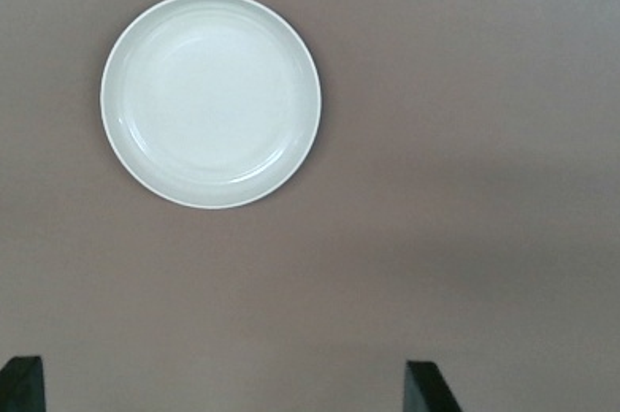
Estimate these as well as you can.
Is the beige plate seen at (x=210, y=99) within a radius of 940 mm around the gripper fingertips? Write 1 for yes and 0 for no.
1

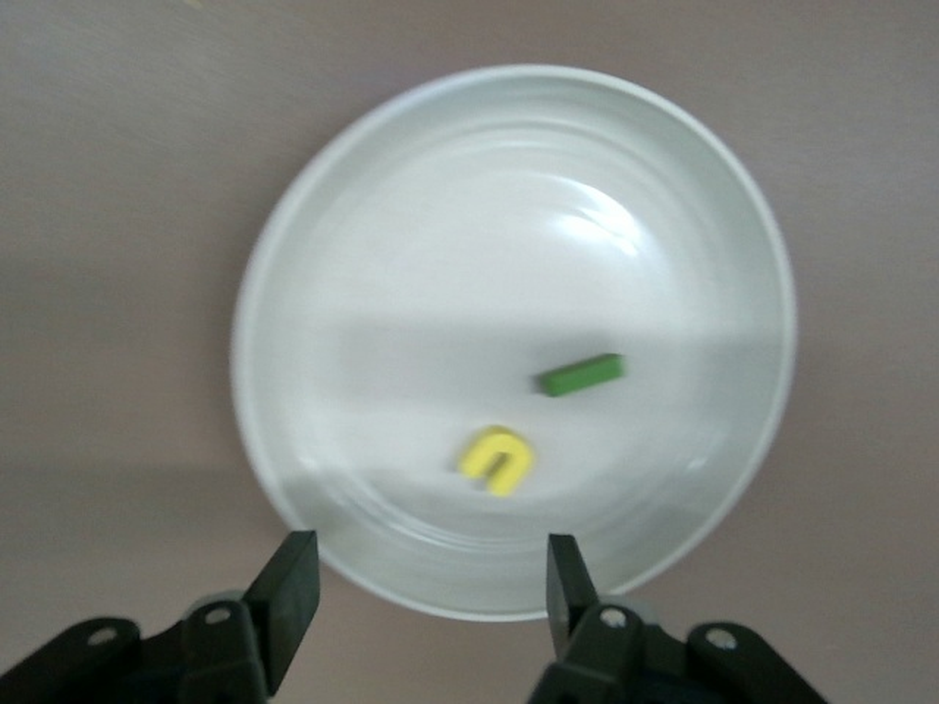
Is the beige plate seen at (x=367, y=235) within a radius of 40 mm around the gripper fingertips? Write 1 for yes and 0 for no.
0

